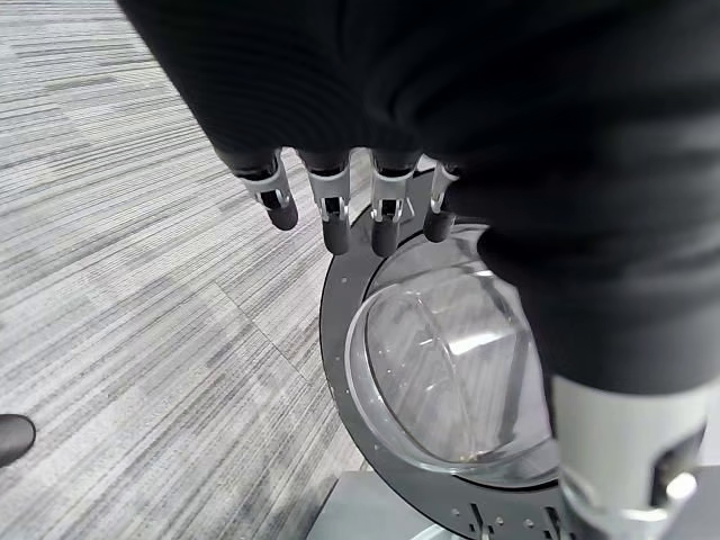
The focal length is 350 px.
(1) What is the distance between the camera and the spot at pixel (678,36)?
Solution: The spot at pixel (678,36) lies at roughly 3.8 cm from the camera.
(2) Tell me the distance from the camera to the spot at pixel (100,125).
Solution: The depth of the spot at pixel (100,125) is 61.0 cm.
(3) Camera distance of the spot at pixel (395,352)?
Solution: From the lens, the spot at pixel (395,352) is about 42.2 cm away.
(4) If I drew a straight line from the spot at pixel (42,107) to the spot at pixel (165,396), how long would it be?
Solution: From the spot at pixel (42,107) to the spot at pixel (165,396) it is 50.0 cm.
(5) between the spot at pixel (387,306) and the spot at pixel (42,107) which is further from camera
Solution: In terms of distance to the camera, between the spot at pixel (387,306) and the spot at pixel (42,107) the larger belongs to the spot at pixel (42,107).
